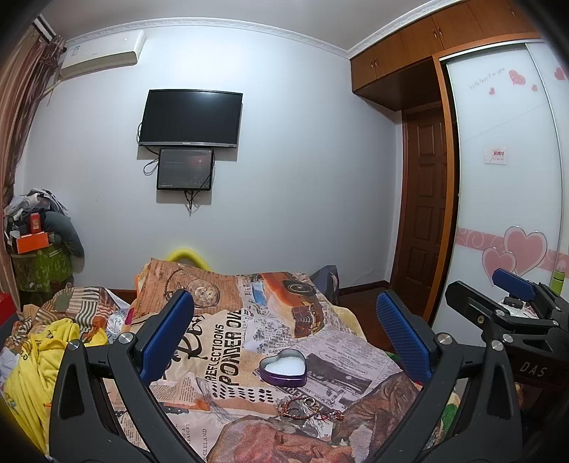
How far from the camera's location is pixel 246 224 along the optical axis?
1631 millimetres

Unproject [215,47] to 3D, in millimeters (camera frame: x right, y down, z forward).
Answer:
(-580, -1511, 1277)

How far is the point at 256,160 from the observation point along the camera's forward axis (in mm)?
1580

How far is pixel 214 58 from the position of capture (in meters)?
1.30

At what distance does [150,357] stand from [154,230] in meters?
1.60

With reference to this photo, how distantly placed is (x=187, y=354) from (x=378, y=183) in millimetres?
2162

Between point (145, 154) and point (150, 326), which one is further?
point (145, 154)

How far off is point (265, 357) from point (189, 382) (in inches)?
6.88

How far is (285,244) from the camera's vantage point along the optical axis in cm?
177.1

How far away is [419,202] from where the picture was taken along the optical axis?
1.85 meters

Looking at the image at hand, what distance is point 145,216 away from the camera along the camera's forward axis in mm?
1345

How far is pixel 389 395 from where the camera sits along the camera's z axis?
29.4cm

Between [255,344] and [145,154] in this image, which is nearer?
[255,344]

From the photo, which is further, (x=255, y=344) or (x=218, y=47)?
(x=218, y=47)

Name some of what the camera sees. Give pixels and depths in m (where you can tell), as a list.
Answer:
- purple heart-shaped tin [283,367]: 0.393 m
- newspaper-print blanket [228,342]: 0.477 m
- yellow garment [33,360]

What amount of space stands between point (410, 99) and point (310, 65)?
3.397ft

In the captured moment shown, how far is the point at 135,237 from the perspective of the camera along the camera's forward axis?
4.369ft

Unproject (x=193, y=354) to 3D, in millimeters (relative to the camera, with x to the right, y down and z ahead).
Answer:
(-202, 275, 395)
